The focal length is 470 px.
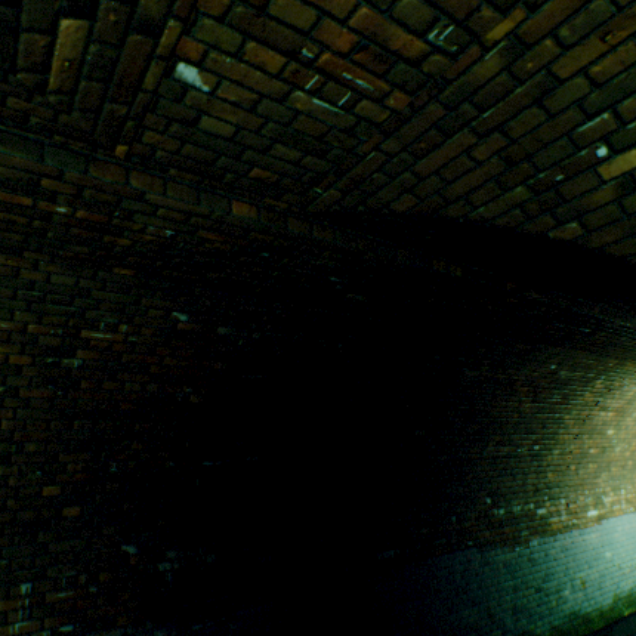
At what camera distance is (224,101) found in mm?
1785

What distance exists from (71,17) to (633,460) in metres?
11.3

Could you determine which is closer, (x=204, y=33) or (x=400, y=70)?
(x=204, y=33)

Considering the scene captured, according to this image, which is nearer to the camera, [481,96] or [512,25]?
[512,25]

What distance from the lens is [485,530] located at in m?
6.55

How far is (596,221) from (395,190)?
863 mm

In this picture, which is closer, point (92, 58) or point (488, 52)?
point (92, 58)

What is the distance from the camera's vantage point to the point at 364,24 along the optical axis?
60.8 inches

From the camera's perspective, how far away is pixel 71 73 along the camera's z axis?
1544 millimetres

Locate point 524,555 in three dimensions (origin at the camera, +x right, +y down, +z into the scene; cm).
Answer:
(312, 363, 691)

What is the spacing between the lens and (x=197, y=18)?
4.86 ft

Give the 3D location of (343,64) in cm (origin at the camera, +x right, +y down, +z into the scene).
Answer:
(8, -83, 168)

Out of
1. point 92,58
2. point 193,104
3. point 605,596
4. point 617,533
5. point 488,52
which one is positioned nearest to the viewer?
point 92,58

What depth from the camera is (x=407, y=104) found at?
1870 millimetres

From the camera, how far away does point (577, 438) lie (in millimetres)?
8013

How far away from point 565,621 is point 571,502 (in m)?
1.88

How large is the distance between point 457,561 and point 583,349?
3168mm

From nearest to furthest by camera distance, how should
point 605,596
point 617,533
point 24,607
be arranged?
point 24,607
point 605,596
point 617,533

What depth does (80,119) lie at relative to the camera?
175 centimetres

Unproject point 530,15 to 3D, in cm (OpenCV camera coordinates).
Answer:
(64, -90, 155)

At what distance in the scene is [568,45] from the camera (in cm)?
162

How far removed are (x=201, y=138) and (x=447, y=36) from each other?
955mm

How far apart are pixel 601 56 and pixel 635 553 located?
10357 mm
